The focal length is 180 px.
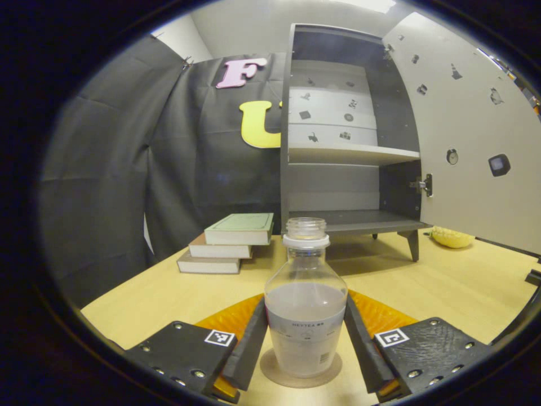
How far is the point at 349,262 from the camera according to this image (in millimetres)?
468

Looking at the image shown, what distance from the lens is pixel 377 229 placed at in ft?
1.169

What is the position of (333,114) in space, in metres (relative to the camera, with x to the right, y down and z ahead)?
(0.243, -0.422, 0.625)

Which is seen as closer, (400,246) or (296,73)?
(400,246)

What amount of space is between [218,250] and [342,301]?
42.0 centimetres

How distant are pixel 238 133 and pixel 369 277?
0.871 meters

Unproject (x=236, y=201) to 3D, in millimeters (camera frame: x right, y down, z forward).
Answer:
(-163, -8, 843)

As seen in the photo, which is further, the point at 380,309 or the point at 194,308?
the point at 194,308

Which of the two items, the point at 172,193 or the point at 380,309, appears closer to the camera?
the point at 380,309

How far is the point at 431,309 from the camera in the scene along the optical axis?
0.579 feet

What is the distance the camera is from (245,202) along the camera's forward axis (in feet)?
2.762

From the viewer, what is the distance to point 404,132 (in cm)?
41.0

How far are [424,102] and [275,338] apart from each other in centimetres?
61.0

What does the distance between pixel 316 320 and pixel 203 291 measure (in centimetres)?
35.3

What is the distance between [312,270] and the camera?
106mm

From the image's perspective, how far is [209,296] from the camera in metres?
0.332

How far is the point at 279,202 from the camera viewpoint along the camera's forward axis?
0.832 meters

